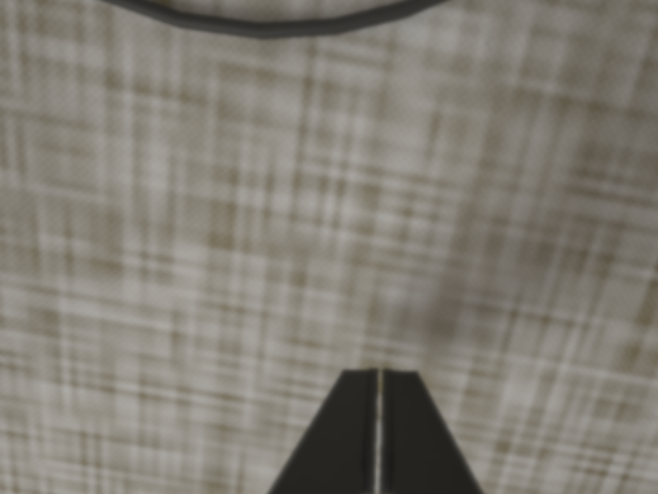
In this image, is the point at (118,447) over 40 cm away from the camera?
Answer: no
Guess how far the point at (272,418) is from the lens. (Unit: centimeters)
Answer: It's about 14.2 cm away.
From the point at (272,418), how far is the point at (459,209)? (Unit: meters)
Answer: It's about 0.076 m.
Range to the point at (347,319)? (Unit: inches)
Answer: 5.1 in from the camera.
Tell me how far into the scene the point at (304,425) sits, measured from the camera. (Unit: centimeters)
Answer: Somewhere near 14.1 cm.
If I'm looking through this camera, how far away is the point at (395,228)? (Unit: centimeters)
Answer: The depth is 12.0 cm.
